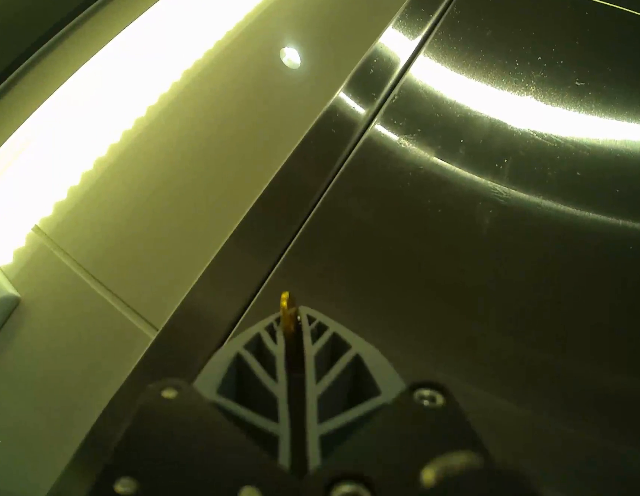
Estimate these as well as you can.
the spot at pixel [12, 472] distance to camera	0.116 meters
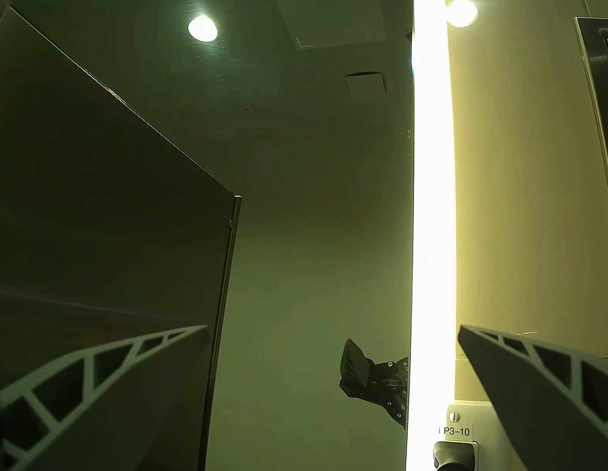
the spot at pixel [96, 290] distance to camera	0.714 meters
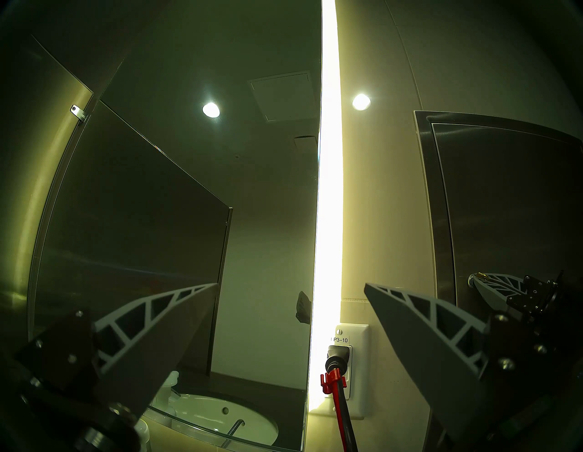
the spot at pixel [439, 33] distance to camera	0.390 meters
